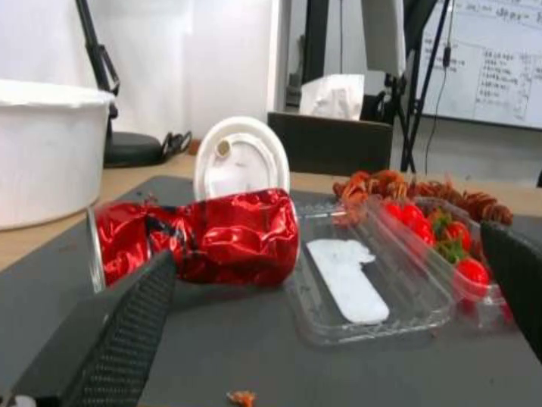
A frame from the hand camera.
farther one between the surface at (506, 360) and the surface at (379, 79) - The surface at (379, 79)
the surface at (521, 133) distance from viewpoint - 2547 millimeters
farthest of the surface at (216, 312) and the surface at (129, 98) - The surface at (129, 98)
farthest of the surface at (35, 10) and the surface at (455, 140) - The surface at (455, 140)
Euclidean distance the surface at (455, 140) to the surface at (379, 79) - 679 millimeters
Euclidean the surface at (35, 10)–the surface at (216, 312) - 739 millimeters
